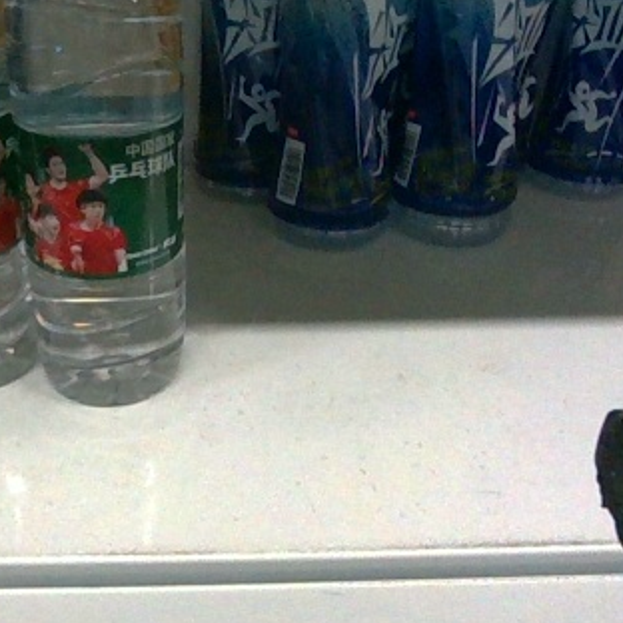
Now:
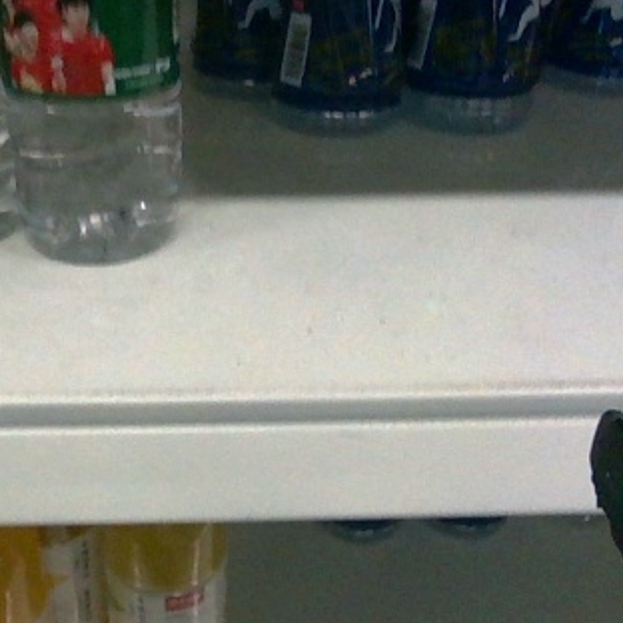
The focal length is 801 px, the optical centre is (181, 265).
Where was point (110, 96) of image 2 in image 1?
[123, 274]
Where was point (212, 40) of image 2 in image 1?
[213, 150]
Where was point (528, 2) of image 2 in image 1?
[504, 133]
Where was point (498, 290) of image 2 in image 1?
[468, 435]
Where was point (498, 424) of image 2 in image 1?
[460, 581]
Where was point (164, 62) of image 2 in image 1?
[171, 239]
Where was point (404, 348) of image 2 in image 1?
[381, 501]
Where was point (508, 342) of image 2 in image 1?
[473, 495]
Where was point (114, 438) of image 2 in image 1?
[127, 592]
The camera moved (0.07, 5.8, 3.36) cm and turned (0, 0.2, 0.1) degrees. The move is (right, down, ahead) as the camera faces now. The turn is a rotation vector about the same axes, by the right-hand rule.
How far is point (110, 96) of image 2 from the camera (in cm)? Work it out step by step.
In image 1: (123, 274)
Lens distortion: small
With the camera's turn undone = (123, 274) rotated by (0, -0.2, -0.1) degrees = (120, 274)
Parallax in y = 274 - 96 = 178 px
Pixels from centre = 274 - 265 = 9 px
Depth = (focal length * move down - pixels from centre * move ahead) / parallax = (801 * 5.8 - 9 * 3.36) / 178 = (4645.8 - 30.24) / 178 = 4615.56 / 178 = 25.9 cm
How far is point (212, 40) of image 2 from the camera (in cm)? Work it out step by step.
In image 1: (213, 150)
Lens distortion: small
With the camera's turn undone = (213, 150) rotated by (0, -0.2, -0.1) degrees = (210, 150)
Parallax in y = 150 - 40 = 110 px
Pixels from centre = 150 - 265 = -115 px
Depth = (focal length * move down - pixels from centre * move ahead) / parallax = (801 * 5.8 - (-115) * 3.36) / 110 = (4645.8 - (-386.4)) / 110 = 5032.2 / 110 = 45.7 cm
